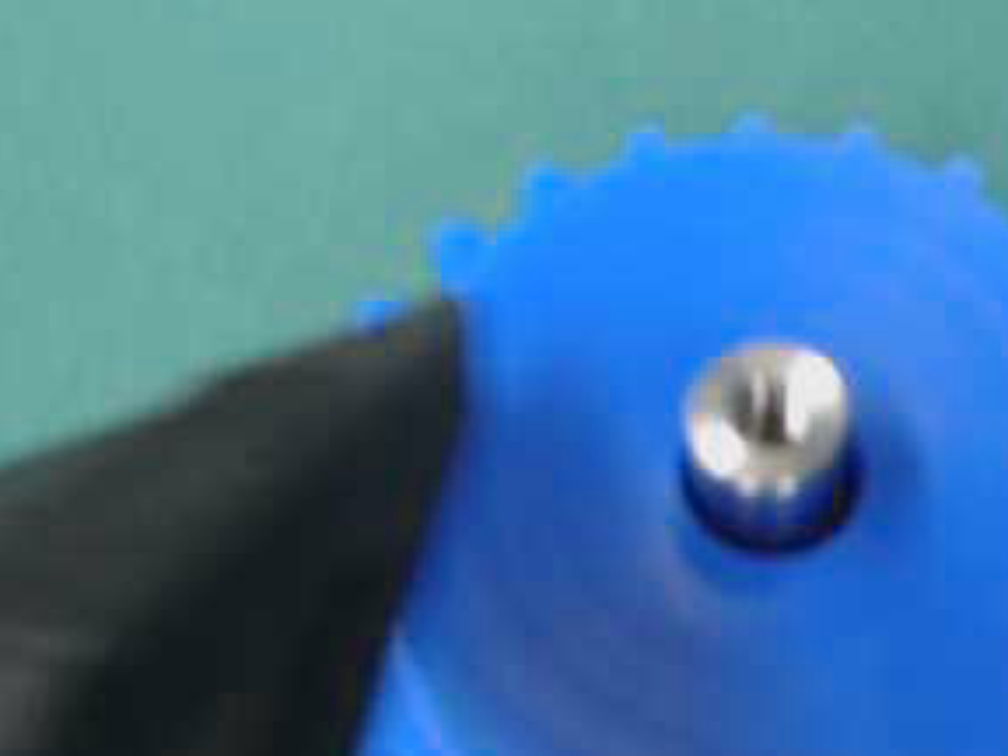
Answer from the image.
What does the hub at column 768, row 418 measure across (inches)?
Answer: 0.5 inches
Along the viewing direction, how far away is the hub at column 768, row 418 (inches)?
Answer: 6.6 inches
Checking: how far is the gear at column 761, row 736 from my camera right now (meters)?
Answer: 0.162 meters
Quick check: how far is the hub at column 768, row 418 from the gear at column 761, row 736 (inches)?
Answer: 0.9 inches
